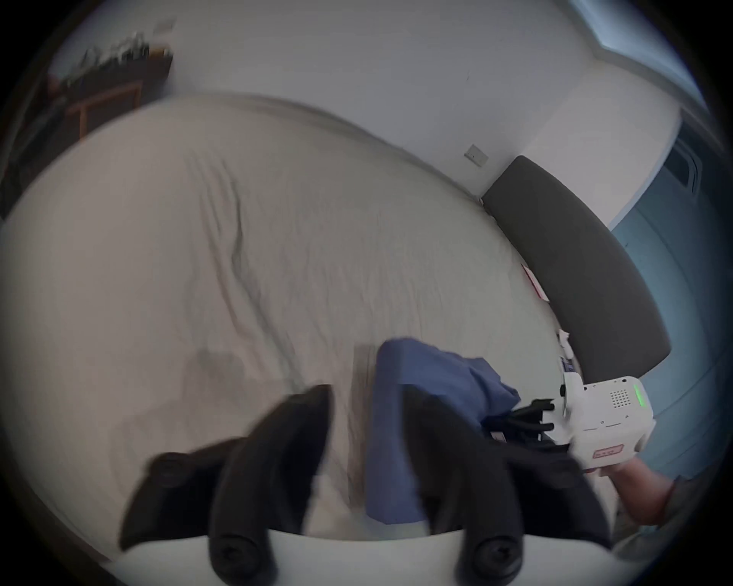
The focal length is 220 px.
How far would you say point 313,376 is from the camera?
0.601ft

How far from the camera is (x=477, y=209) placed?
3.614ft

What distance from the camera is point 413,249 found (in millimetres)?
403

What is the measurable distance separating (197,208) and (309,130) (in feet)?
1.991

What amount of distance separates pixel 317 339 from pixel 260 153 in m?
0.424

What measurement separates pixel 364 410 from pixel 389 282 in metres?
0.180

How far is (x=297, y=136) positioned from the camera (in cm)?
52.1

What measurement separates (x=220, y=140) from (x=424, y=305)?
21.86 inches

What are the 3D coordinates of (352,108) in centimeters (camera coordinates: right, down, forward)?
(-7.9, -100.2, 88.5)

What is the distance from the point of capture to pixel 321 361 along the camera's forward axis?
195 mm

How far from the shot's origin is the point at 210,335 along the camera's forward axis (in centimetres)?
15.4

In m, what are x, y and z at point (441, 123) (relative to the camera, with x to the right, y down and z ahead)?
(0.445, -1.014, 0.973)

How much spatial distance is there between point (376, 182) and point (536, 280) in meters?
0.964

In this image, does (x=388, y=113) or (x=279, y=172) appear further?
(x=388, y=113)

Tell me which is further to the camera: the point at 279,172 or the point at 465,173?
the point at 465,173

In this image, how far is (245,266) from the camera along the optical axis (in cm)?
21.0

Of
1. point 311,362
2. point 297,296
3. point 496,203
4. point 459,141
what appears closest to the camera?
point 311,362

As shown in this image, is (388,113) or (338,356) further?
(388,113)

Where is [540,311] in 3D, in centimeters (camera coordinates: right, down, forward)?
(68.3, 7.1, 67.5)

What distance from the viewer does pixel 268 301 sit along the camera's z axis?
7.99 inches

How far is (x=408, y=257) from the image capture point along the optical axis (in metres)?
0.377

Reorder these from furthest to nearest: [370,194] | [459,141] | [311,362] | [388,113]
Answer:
[459,141] → [388,113] → [370,194] → [311,362]

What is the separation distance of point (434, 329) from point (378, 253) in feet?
0.475
